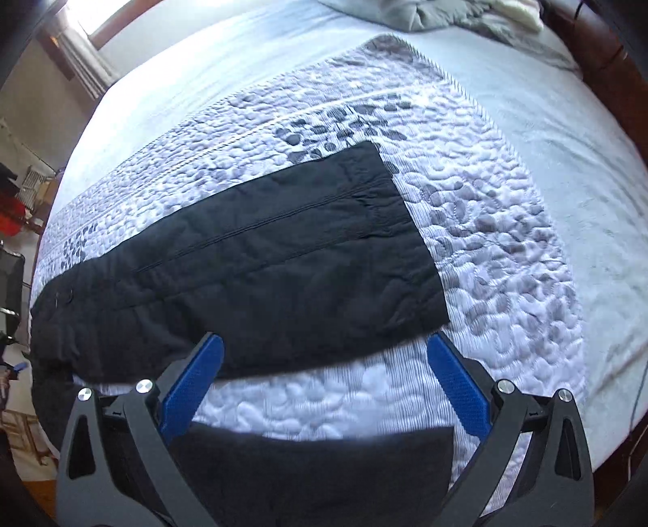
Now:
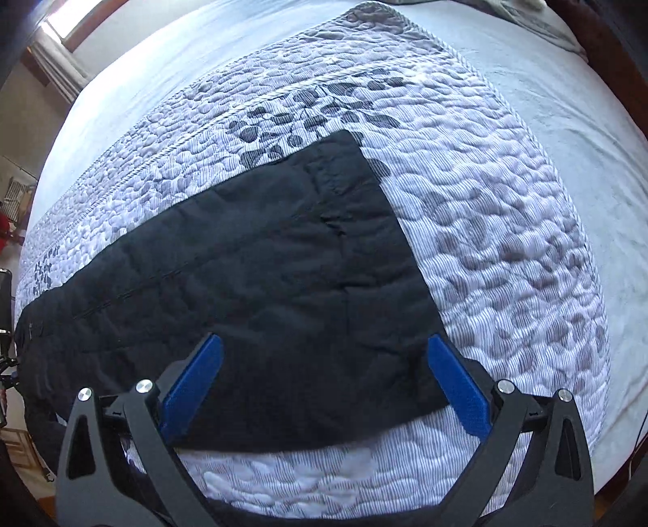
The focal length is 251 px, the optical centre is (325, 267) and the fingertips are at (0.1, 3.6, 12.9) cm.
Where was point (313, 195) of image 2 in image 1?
[347, 182]
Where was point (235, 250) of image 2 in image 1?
[289, 216]
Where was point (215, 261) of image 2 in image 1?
[272, 223]
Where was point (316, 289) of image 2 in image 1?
[349, 238]
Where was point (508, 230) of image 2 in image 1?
[483, 211]
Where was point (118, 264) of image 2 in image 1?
[176, 231]
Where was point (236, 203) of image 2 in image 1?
[288, 186]
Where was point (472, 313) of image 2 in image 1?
[456, 264]
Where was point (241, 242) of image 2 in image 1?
[294, 210]
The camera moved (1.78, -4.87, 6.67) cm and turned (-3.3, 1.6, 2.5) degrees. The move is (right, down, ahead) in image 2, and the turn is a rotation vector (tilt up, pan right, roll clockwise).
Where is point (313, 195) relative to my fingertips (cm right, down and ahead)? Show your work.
In image 1: (347, 182)
Lens distortion: too large to triangulate
Depth ≈ 15.7 cm
Right of the camera ≈ -0.8 cm
Down from the camera ≈ -4.7 cm
Offset = (right, down, depth) − fingertips = (-0.8, -4.7, 15.7) − (0.1, 3.6, 12.9) = (-0.9, -8.3, 2.8) cm
Is that point where the fingertips would close? no
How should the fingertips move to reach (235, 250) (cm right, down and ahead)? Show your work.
In image 1: (289, 216)
Lens distortion: small
With the camera's turn undone = (289, 216) rotated by (3.3, -1.6, -2.5) degrees = (279, 202)
Shift in y = 202 − 250 = -48 px
Pixels from centre = 202 − 267 = -65 px
Depth = (focal length × move down − pixels from centre × move ahead) ÷ shift = (251 × (-4.87) − (-65) × 6.67) ÷ (-48) = (-1222.37 − (-433.55)) ÷ (-48) = -788.82 ÷ (-48) = 16.4 cm
Right of the camera ≈ -6.2 cm
Down from the camera ≈ -1.2 cm
Offset = (right, down, depth) − fingertips = (-6.2, -1.2, 16.4) − (0.1, 3.6, 12.9) = (-6.3, -4.8, 3.5) cm
Is that point where the fingertips would close? no
